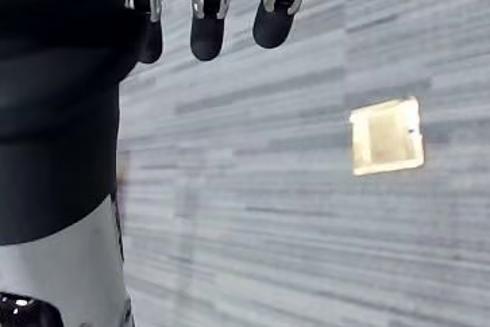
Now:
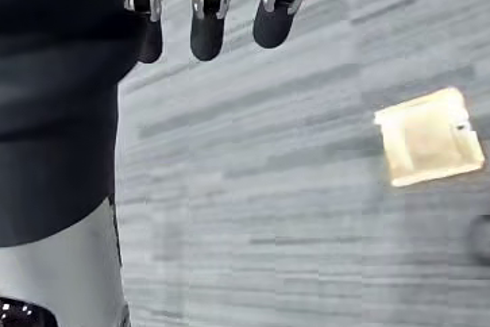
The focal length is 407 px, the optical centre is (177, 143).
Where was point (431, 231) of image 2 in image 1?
[376, 213]
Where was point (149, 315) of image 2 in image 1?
[167, 259]
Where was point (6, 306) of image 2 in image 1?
on the gripper
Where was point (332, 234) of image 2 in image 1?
[306, 208]
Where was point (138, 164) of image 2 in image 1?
[169, 136]
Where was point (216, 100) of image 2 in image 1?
[234, 88]
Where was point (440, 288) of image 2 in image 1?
[376, 258]
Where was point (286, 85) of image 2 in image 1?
[288, 81]
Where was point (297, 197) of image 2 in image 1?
[284, 176]
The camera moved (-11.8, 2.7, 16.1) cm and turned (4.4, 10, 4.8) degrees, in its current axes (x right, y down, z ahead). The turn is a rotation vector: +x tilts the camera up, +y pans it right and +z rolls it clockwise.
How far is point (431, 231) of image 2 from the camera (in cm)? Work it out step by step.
Match in image 1: (376, 213)
Lens distortion: small
Without the rotation = (376, 213) rotated by (-4.4, -10, -4.8) degrees = (302, 227)
Disparity in x = 302 − 431 = -129 px
Pixels from centre = 302 − 177 = 125 px
Depth = (focal length × move right − pixels from centre × move ahead) / disparity = (407 × (-11.8) − 125 × 16.1) / (-129) = (-4802.6 − 2012.5) / (-129) = -6815.1 / (-129) = 52.8 cm
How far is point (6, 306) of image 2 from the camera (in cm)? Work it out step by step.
Match in image 1: it moves with the camera, so can't triangulate
Depth ≈ 6.9 cm
